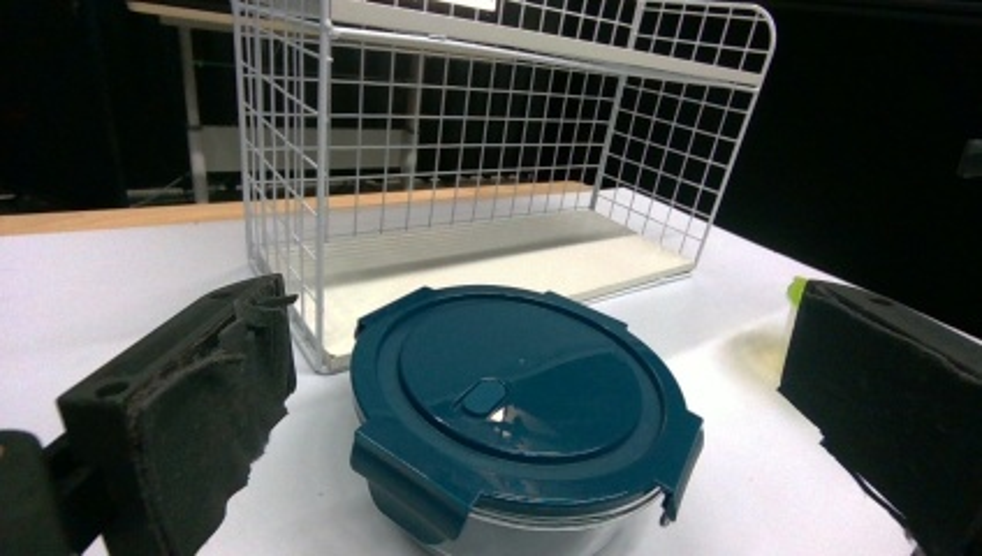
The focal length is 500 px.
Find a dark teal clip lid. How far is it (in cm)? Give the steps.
Position in the image: (522, 406)
Edges: (360, 420), (700, 420)
Apparent span = 700 - 360 = 340 px
Physical span ≈ 14.0 cm
Depth = focal length × physical span / apparent span = 500 × 14.0 / 340 = 20.6 cm
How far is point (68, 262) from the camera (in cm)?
36.1
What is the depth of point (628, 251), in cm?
52.2
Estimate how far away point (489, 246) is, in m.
0.476
